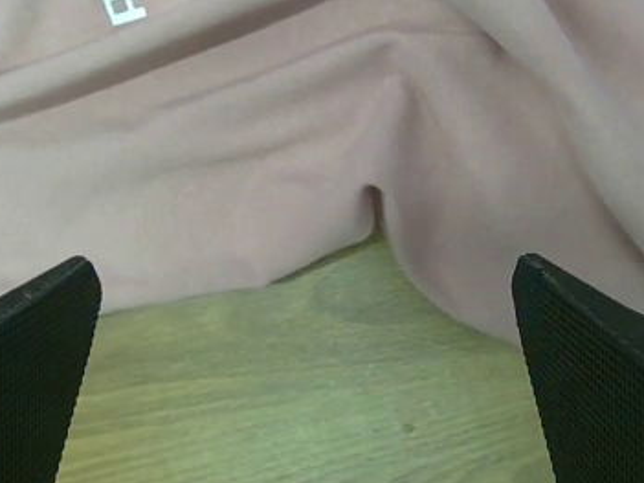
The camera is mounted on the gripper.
measured depth of the spot at pixel (191, 463) (cm)	26.8
closest between the spot at pixel (202, 445) and the spot at pixel (487, 33)	spot at pixel (487, 33)
the spot at pixel (355, 160) range from camera (cm)	23.4
lens-to-spot at pixel (602, 78) distance (cm)	20.6
depth reading for the spot at pixel (421, 340) (cm)	23.4
the spot at pixel (547, 10) observed depth (cm)	20.8
